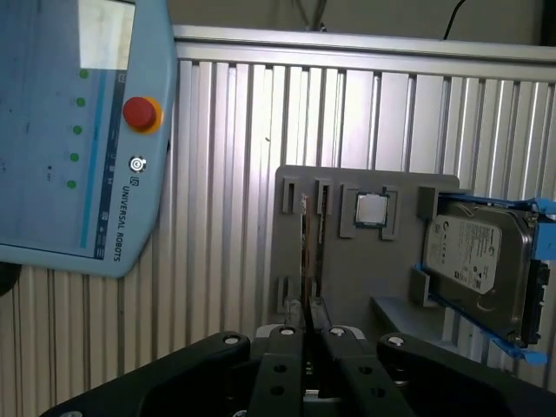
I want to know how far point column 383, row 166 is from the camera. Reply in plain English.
The photo places point column 383, row 166 at a depth of 38.3 centimeters.

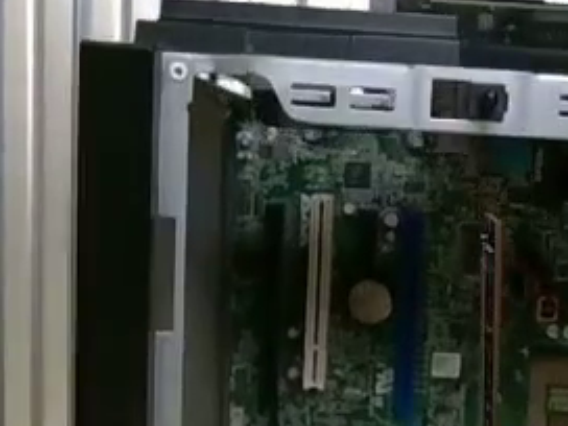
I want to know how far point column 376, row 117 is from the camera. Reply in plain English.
The photo places point column 376, row 117 at a depth of 21.2 centimeters.

